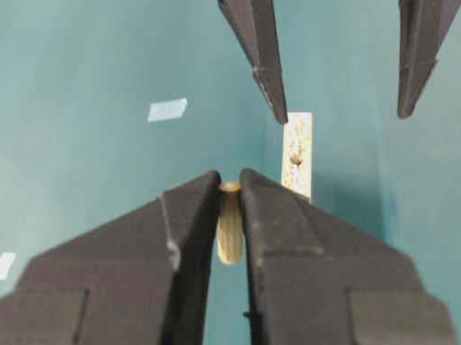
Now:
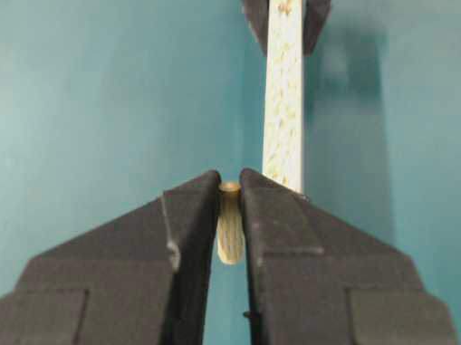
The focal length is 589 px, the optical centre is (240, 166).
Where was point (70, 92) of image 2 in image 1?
[92, 224]
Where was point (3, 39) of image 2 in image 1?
[32, 168]
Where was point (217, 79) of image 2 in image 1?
hidden
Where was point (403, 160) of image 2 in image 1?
hidden
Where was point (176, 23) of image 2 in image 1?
[193, 159]
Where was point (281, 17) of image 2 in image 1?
[291, 174]
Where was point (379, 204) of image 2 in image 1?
out of view
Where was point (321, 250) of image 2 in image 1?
on the gripper
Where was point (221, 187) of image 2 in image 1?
on the gripper
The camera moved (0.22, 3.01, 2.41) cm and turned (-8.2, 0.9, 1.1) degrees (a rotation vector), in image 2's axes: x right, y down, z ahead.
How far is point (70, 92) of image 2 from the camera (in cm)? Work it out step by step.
In image 1: (92, 224)
Lens distortion: small
With the camera's turn undone = (92, 224) rotated by (8.2, -0.9, -1.1) degrees = (83, 142)
Disparity in y = 142 - 92 = 50 px
Pixels from centre = 142 - 166 = -24 px
Depth = (focal length · move down - pixels from centre · move ahead) / disparity = (589 · 3.01 - (-24) · 2.41) / 50 = (1772.89 - (-57.84)) / 50 = 1830.73 / 50 = 36.6 cm
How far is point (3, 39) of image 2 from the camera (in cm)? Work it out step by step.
In image 1: (32, 168)
Lens distortion: small
With the camera's turn undone = (32, 168) rotated by (8.2, -0.9, -1.1) degrees = (19, 87)
Disparity in y = 87 - 39 = 48 px
Pixels from centre = 87 - 166 = -79 px
Depth = (focal length · move down - pixels from centre · move ahead) / disparity = (589 · 3.01 - (-79) · 2.41) / 48 = (1772.89 - (-190.39)) / 48 = 1963.28 / 48 = 40.9 cm
